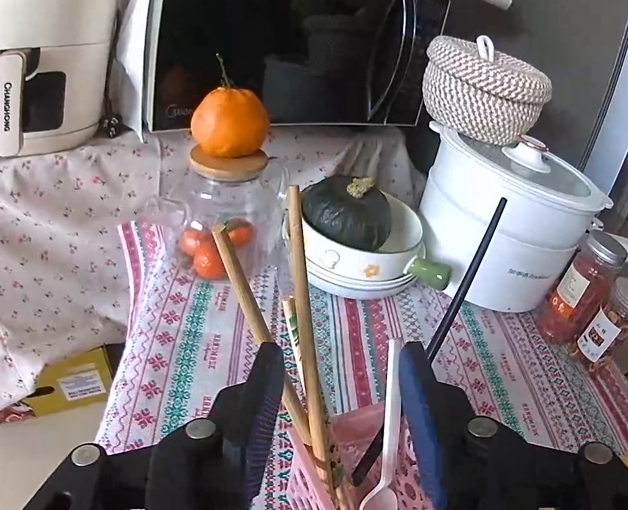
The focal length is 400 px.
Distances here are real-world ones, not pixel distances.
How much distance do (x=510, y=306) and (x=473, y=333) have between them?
66 mm

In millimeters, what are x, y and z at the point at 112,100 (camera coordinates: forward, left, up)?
(477, 290, 217)

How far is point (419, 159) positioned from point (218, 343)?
61.5 centimetres

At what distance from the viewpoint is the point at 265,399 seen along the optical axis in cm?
9.2

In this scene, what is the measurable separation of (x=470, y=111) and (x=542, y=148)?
10.4cm

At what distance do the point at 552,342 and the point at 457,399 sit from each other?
1.489 ft

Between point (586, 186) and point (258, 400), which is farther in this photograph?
point (586, 186)

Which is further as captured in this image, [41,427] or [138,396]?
[41,427]

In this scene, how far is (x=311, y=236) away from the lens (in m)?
0.41

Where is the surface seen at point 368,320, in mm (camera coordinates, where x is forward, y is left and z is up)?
(425, -60, -71)

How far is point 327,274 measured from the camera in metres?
0.42

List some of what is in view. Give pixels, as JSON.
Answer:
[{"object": "wooden chopstick", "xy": [305, 321]}]

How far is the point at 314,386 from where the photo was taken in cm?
18.1

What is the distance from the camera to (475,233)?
1.368 ft

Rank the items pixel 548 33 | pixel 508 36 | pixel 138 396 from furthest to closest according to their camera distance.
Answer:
pixel 508 36 > pixel 548 33 > pixel 138 396

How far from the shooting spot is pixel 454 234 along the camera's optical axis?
1.445 ft

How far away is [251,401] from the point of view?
3.50 inches

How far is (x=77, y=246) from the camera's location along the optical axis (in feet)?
1.67
